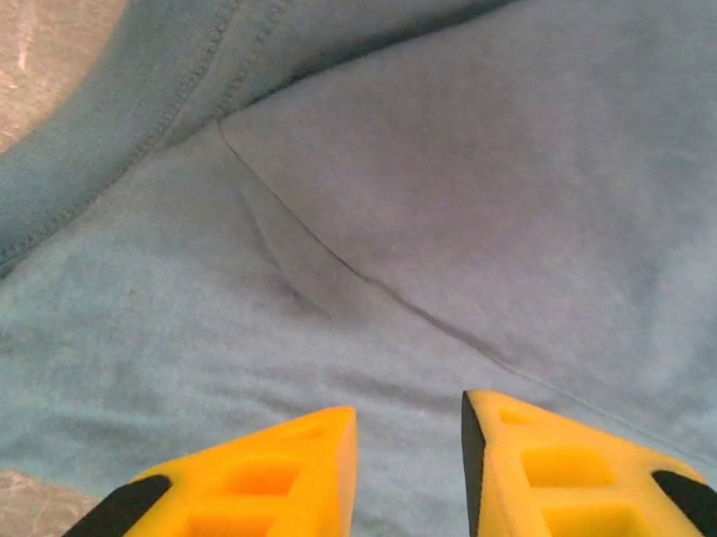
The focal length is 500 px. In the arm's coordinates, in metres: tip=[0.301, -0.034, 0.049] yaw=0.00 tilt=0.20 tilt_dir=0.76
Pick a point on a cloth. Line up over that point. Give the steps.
Cloth: pixel (381, 169)
Going straight down, the gripper lands at: (388, 319)
Error right in the image ≈ 0.000 m
Error up in the image ≈ 0.039 m
Image right, in the arm's axes = (cos(yaw), sin(yaw)) = (cos(0.00), sin(0.00)) = (1.000, 0.000)
Image up, in the arm's axes = (-sin(yaw), cos(yaw)) = (0.000, 1.000)
Move = error right * image right + error up * image up = 0.000 * (1.000, 0.000) + 0.039 * (0.000, 1.000) = (0.000, 0.039) m
New position = tip + move = (0.301, -0.034) + (0.000, 0.039) = (0.301, 0.005) m
Distance to move = sqrt(0.000^2 + 0.039^2) = 0.039 m
Lined up to begin with (within 0.02 m)? 0.039 >= 0.02, so no
